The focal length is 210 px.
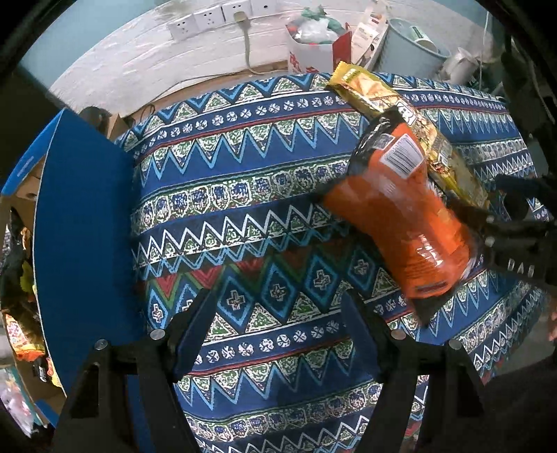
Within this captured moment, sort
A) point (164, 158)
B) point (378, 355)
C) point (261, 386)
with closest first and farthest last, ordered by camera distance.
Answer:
point (378, 355) < point (261, 386) < point (164, 158)

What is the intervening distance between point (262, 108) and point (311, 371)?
243 mm

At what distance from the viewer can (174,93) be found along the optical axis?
2.063ft

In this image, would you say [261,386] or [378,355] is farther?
[261,386]

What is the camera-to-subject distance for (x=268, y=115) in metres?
0.184

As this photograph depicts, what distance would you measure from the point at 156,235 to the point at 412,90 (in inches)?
12.62

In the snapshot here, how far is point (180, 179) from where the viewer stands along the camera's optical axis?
0.562ft

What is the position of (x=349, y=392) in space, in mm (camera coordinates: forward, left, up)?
(143, -64, -140)

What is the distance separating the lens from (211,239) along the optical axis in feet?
0.542

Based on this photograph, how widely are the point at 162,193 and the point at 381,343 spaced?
18.9cm

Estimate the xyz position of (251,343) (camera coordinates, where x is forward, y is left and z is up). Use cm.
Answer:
(15.3, 2.0, -8.6)

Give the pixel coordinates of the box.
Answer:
[80,223]

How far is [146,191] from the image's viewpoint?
170 millimetres

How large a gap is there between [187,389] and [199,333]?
11.0 cm

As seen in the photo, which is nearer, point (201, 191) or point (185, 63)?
point (201, 191)

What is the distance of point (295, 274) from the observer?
0.168 meters

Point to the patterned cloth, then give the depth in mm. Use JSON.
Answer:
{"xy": [244, 195], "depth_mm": 175}

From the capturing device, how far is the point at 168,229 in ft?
0.531

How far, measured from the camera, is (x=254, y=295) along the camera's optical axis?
16.2cm
